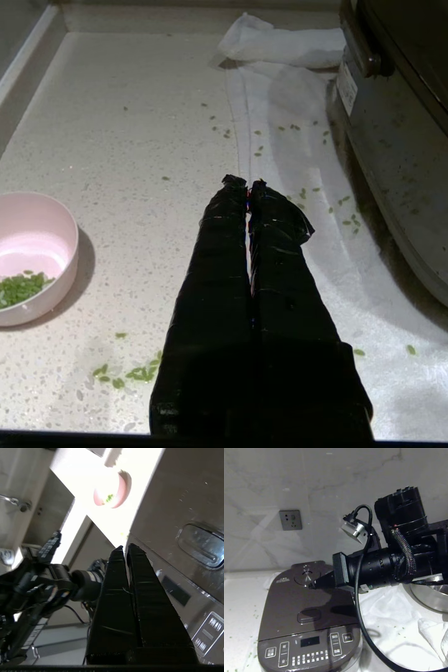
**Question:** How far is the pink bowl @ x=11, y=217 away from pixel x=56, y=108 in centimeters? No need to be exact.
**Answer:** 20

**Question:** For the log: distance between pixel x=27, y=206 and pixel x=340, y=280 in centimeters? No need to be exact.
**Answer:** 28

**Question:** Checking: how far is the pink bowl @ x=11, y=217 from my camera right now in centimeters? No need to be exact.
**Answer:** 35

